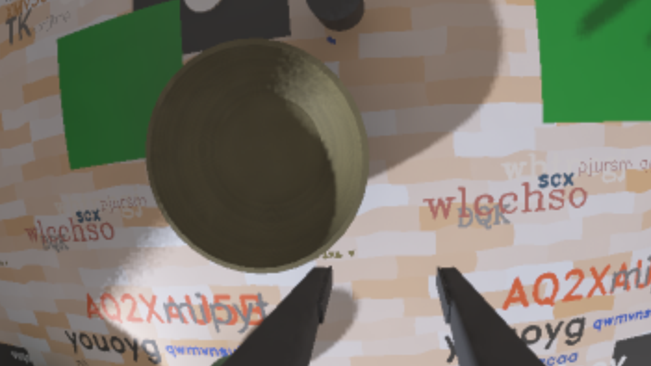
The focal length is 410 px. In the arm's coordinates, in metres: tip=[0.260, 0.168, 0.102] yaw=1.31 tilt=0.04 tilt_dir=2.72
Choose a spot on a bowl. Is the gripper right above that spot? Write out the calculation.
Bowl: at (256, 156)
Spot straight below the gripper: (383, 219)
Gap right in the image ~ -0.070 m
Gap up in the image ~ 0.036 m
Image right, in the arm's axes = (cos(yaw), sin(yaw)) = (cos(1.31), sin(1.31)) = (0.258, 0.966)
Image up, in the arm's axes = (-sin(yaw), cos(yaw)) = (-0.966, 0.258)
Move = gap right * image right + gap up * image up = -0.070 * (0.258, 0.966) + 0.036 * (-0.966, 0.258) = (-0.053, -0.058) m
Target = tip + move = (0.260, 0.168) + (-0.053, -0.058) = (0.207, 0.110) m
Distance to move = sqrt((-0.053)**2 + (-0.058)**2) = 0.079 m
Lined up (within 0.02 m)? 0.079 >= 0.02, so no
